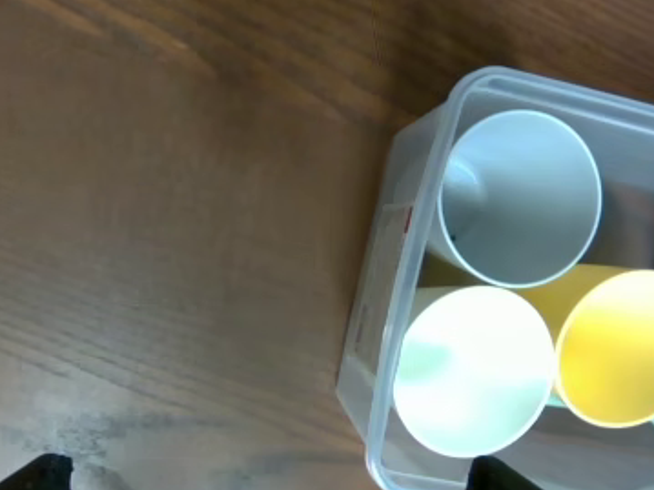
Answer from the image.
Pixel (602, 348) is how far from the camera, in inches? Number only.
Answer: 11.8
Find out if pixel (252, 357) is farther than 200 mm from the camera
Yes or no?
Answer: yes
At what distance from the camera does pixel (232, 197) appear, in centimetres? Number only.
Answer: 32.5
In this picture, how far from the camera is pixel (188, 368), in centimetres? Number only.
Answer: 32.3
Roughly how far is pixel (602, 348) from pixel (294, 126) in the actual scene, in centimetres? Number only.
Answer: 19.3
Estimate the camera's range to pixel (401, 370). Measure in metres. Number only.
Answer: 0.260
